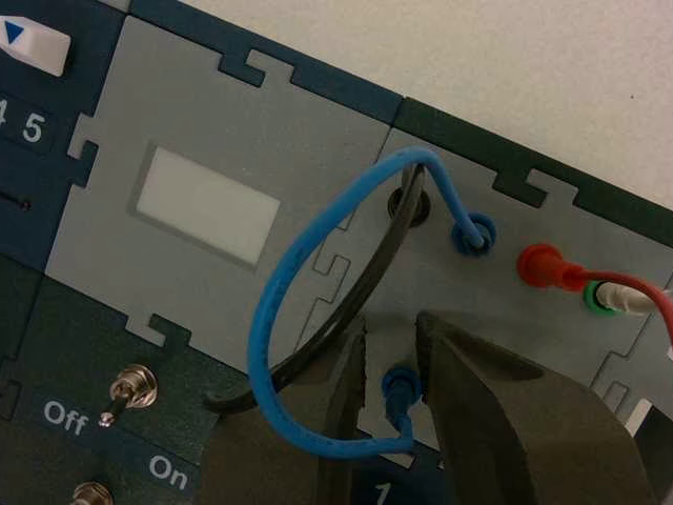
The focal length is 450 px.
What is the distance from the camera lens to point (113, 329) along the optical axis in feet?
0.564

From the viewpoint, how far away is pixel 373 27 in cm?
22.4

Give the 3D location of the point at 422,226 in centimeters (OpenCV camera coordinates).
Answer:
(2.8, -0.8, 14.5)

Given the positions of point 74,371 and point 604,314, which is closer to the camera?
point 604,314

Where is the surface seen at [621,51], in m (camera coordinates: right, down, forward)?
(0.137, -0.096, 0.204)

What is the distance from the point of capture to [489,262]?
0.142 meters

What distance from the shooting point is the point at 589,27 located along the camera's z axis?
0.673 feet

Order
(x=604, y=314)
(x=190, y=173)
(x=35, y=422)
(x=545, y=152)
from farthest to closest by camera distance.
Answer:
(x=545, y=152) > (x=35, y=422) > (x=190, y=173) > (x=604, y=314)

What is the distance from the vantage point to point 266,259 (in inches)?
6.20

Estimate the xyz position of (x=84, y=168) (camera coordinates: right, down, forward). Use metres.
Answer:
(-0.090, -0.030, 0.167)

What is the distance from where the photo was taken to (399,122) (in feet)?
0.469

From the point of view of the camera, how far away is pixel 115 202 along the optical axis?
166 mm

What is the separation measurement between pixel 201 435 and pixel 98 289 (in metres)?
0.066

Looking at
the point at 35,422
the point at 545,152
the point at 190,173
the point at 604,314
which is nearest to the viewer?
the point at 604,314

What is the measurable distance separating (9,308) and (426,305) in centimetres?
15.8

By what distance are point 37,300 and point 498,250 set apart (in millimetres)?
171

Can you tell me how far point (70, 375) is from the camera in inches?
6.99

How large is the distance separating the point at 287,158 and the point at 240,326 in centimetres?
6.2

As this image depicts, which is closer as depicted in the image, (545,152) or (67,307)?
(67,307)

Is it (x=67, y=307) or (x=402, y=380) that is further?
(x=67, y=307)

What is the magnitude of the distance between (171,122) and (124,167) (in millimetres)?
24

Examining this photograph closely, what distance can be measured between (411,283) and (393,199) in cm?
2.9

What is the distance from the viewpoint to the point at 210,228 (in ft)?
0.526
